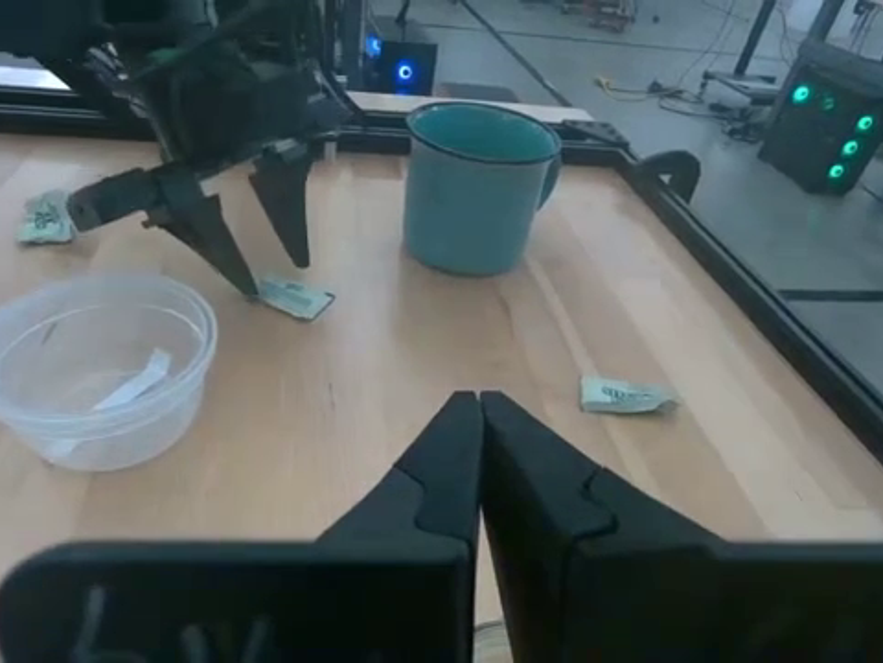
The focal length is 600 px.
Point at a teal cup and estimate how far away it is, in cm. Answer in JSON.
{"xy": [484, 162], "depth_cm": 39.1}
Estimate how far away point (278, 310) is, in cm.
39.3
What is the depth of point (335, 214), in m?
0.501
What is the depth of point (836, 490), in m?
0.326
